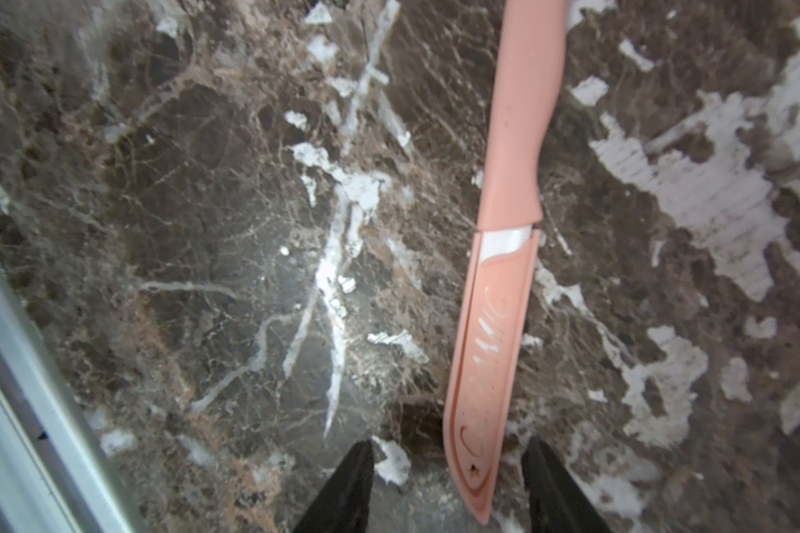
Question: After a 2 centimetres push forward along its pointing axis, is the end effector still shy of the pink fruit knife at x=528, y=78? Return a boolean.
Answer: True

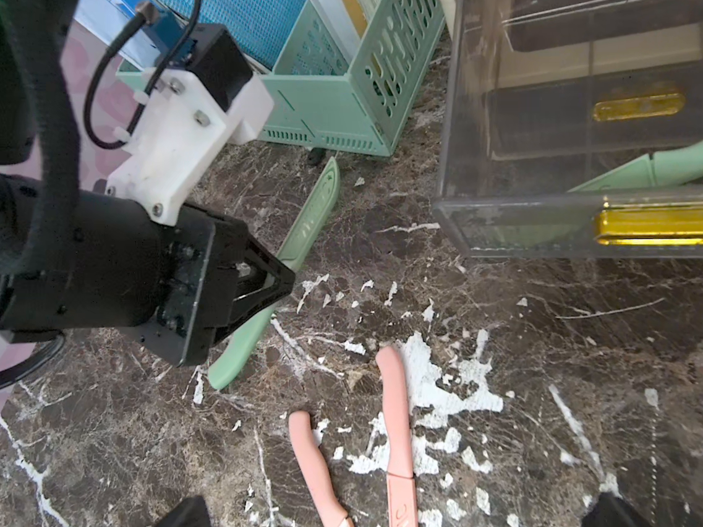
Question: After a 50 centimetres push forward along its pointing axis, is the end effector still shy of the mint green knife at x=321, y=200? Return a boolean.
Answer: False

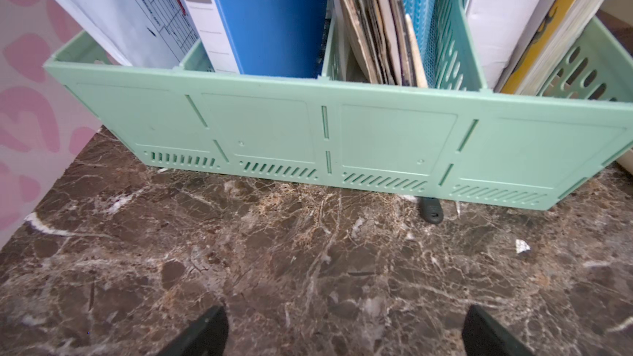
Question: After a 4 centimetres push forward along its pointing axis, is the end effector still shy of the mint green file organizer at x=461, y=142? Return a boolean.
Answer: True

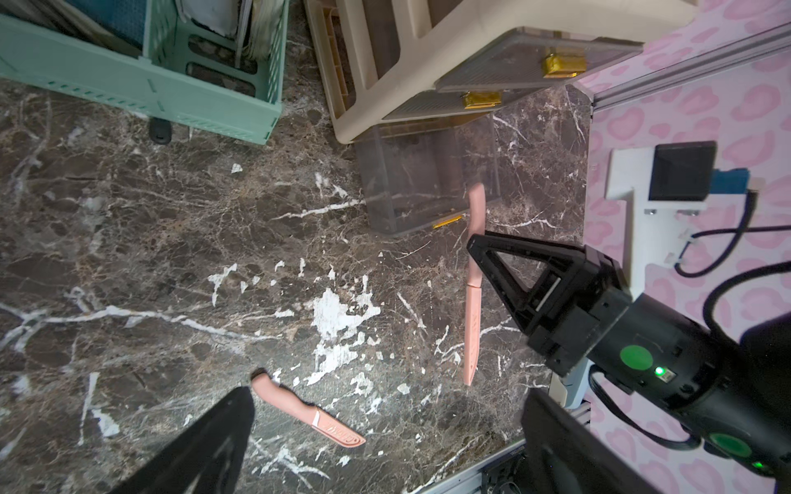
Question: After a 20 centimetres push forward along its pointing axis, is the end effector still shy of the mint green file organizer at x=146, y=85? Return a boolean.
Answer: False

